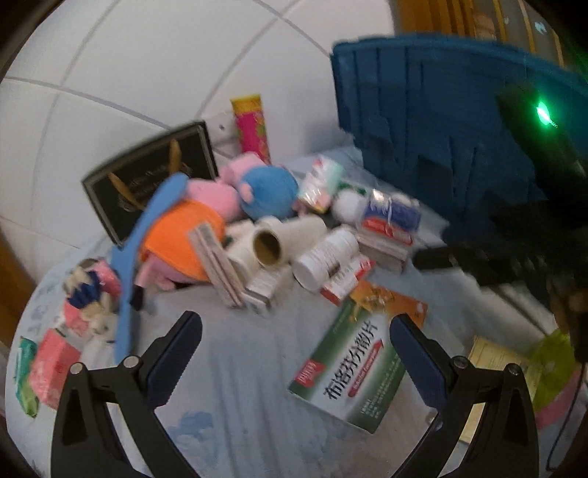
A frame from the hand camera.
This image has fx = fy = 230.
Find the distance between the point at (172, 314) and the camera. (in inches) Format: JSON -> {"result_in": 10.0}
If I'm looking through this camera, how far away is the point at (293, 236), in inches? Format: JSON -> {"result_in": 9.7}
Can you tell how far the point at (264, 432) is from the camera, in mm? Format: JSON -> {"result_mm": 147}
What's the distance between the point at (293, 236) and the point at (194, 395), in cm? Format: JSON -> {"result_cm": 20.2}
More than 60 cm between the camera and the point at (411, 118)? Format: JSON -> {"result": false}
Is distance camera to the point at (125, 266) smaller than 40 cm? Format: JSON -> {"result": true}
